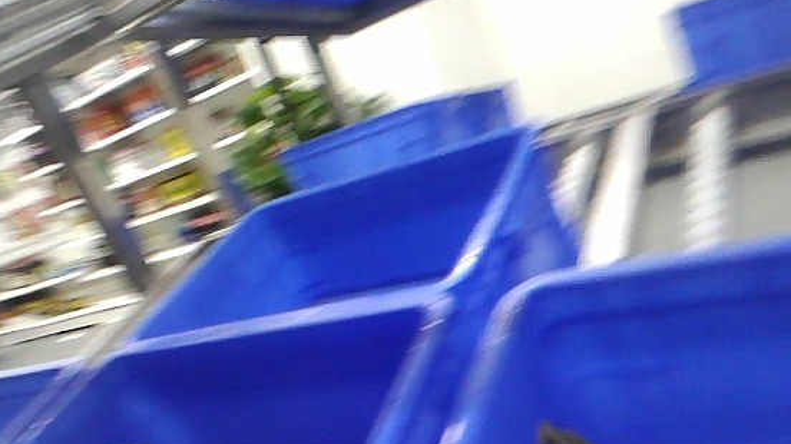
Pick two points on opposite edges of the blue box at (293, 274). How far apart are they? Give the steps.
Real span ≈ 45.2 cm
Edges: (149, 317), (549, 198)
Span in the image = √((549 − 149)² + (317 − 198)²) = 417 px
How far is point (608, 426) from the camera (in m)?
0.510
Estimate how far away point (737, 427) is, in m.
0.468
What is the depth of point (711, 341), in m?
0.437
